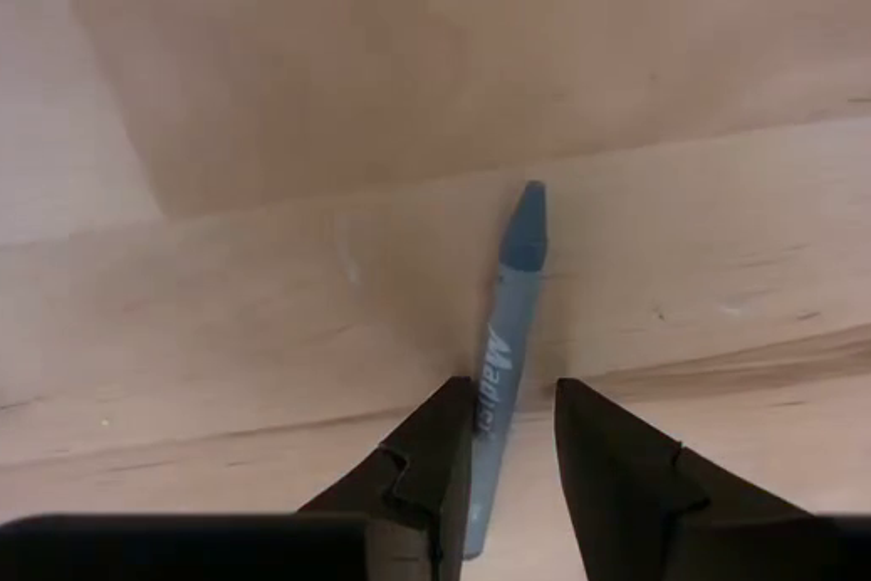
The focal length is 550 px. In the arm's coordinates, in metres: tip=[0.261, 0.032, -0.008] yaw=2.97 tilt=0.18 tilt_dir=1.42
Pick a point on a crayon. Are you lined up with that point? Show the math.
Crayon: pixel (504, 343)
Going straight down, the gripper lands at: (519, 398)
Gap right in the picture ≈ -0.003 m
Gap up in the picture ≈ 0.014 m
Picture right, in the arm's axes = (cos(yaw), sin(yaw)) = (cos(2.97), sin(2.97)) = (-0.985, 0.171)
Picture up, in the arm's axes = (-sin(yaw), cos(yaw)) = (-0.171, -0.985)
Move = gap right · picture right + gap up · picture up = -0.003 · (-0.985, 0.171) + 0.014 · (-0.171, -0.985) = (0.001, -0.014) m
Goal = tip + move = (0.261, 0.032) + (0.001, -0.014) = (0.262, 0.018) m
Length of the move = √(0.001² + (-0.014)²) = 0.014 m
Lined up (within 0.02 m)? 0.014 < 0.02, so yes
